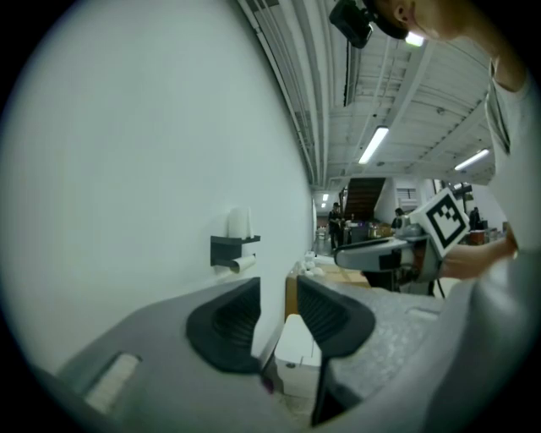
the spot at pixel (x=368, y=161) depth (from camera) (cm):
238.8
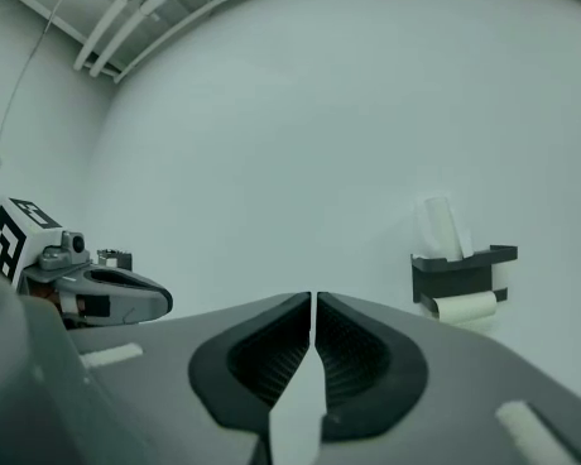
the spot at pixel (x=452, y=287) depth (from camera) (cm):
26.5
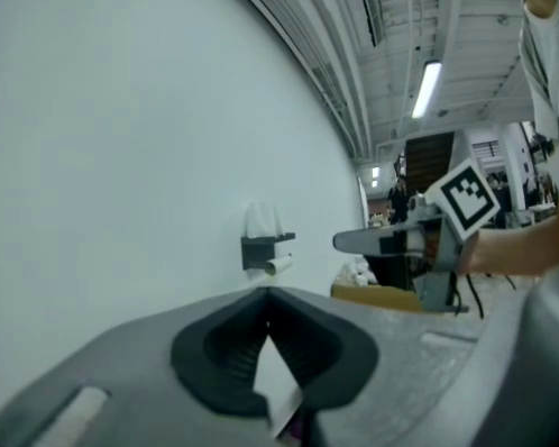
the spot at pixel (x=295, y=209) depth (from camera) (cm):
76.9
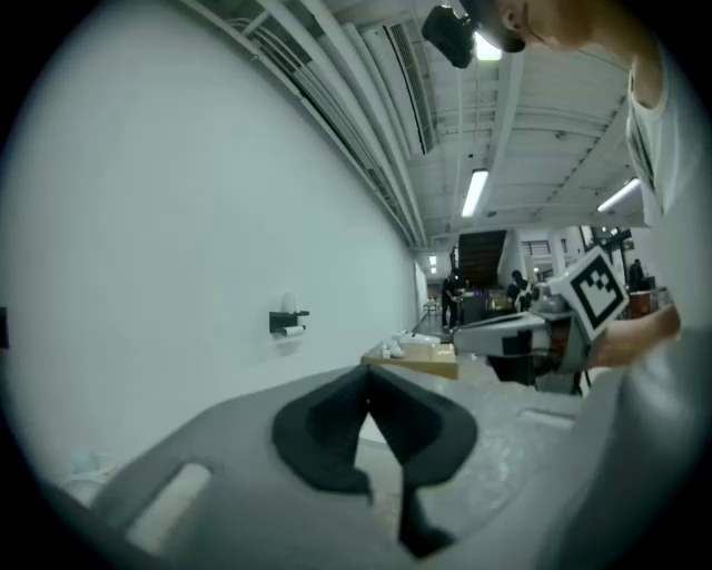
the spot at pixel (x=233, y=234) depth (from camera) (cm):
52.9
